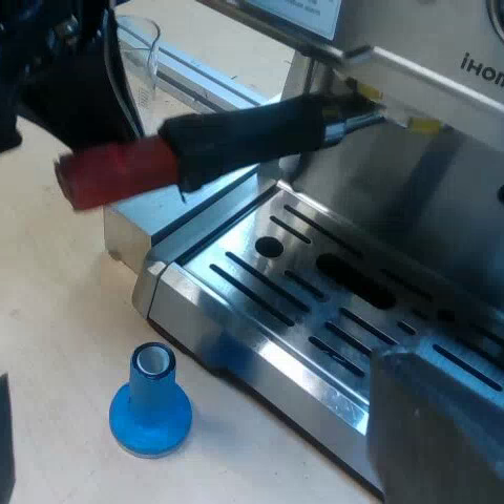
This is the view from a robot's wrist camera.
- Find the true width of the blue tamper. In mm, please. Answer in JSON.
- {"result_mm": 48}
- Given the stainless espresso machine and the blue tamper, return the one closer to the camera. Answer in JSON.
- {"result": "stainless espresso machine"}
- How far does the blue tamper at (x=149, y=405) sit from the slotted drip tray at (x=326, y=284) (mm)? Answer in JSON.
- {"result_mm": 138}
